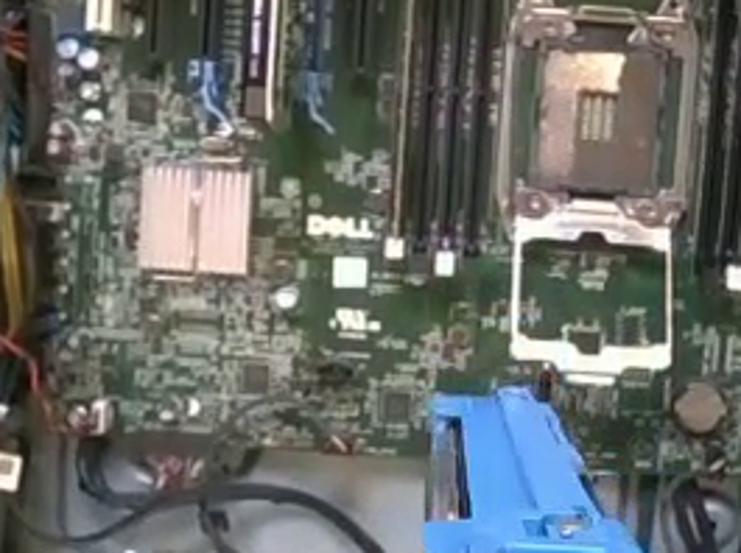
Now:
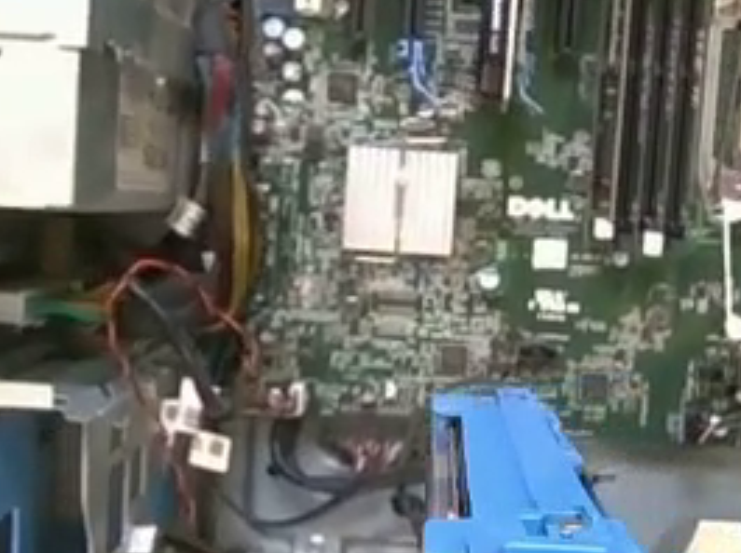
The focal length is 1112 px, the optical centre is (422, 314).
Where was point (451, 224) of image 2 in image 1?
[247, 243]
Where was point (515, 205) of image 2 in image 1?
[315, 223]
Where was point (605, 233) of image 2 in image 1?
[396, 253]
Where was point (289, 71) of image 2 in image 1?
[87, 91]
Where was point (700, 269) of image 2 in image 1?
[500, 287]
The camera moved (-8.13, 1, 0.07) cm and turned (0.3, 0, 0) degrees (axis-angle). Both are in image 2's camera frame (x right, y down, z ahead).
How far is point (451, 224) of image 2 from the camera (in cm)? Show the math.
Match in image 1: (247, 243)
Lens distortion: small
Without the rotation = (247, 243) rotated by (-0.3, 0, 0) degrees = (247, 249)
Parallax in x = 247 - 451 = -204 px
Pixels from centre = 247 - 422 = -175 px
Depth = (focal length * move right - pixels from centre * move ahead) / parallax = (1112 * (-8.13) - (-175) * 0.07) / (-204) = (-9040.56 - (-12.25)) / (-204) = -9028.31 / (-204) = 44.3 cm
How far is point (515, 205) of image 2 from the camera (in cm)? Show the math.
Match in image 1: (315, 223)
Lens distortion: small
Without the rotation = (315, 223) rotated by (-0.3, 0, 0) degrees = (315, 229)
Parallax in x = 315 - 515 = -200 px
Pixels from centre = 315 - 422 = -107 px
Depth = (focal length * move right - pixels from centre * move ahead) / parallax = (1112 * (-8.13) - (-107) * 0.07) / (-200) = (-9040.56 - (-7.49)) / (-200) = -9033.07 / (-200) = 45.2 cm
